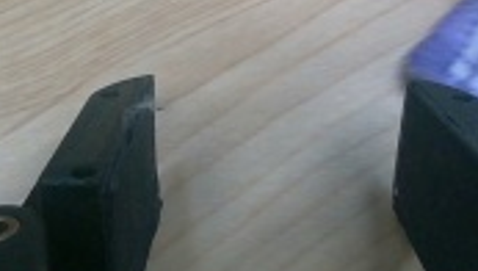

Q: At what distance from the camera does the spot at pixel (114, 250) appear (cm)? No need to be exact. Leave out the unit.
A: 7
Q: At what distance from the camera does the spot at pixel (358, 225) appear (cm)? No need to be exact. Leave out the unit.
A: 11
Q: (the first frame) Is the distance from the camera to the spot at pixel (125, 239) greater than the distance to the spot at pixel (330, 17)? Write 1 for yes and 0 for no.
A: 0
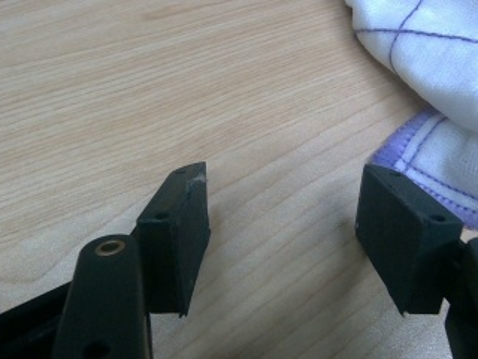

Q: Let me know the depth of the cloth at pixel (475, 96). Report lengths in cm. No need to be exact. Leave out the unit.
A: 10
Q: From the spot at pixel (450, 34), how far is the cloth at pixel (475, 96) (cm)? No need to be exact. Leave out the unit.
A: 3
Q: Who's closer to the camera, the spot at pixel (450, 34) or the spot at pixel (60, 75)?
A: spot at pixel (450, 34)
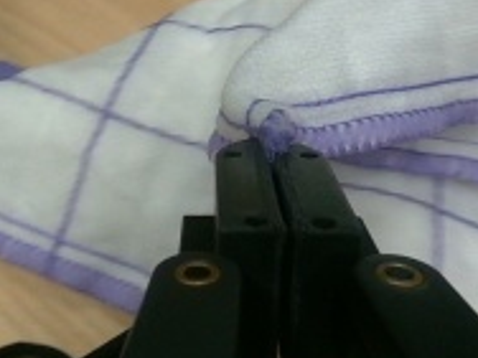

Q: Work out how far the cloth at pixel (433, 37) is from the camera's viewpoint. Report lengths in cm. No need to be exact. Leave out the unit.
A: 13
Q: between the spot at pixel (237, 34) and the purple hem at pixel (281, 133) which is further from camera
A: spot at pixel (237, 34)
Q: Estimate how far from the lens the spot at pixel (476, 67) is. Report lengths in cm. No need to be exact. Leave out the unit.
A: 14
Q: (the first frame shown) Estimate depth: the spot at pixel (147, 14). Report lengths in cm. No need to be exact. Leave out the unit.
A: 13
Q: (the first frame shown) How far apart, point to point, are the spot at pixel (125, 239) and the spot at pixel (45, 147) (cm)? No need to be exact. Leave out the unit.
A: 5
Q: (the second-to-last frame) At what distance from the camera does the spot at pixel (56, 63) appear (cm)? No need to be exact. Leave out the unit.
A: 15
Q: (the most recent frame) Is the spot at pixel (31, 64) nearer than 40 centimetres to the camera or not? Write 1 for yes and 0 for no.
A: 1
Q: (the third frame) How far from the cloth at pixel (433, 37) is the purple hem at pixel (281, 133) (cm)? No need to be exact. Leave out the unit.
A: 5
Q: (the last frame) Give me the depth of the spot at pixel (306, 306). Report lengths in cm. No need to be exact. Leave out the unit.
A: 8
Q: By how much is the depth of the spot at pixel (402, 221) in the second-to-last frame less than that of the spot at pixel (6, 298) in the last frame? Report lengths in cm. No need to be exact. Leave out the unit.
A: 7
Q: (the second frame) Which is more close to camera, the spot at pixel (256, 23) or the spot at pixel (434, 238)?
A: spot at pixel (434, 238)
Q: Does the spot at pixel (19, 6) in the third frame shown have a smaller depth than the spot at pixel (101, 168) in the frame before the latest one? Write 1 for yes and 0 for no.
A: 0
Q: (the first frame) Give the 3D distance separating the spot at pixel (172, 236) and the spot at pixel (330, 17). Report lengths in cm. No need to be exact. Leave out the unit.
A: 6
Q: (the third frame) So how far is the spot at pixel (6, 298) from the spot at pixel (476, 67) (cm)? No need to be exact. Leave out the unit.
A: 14
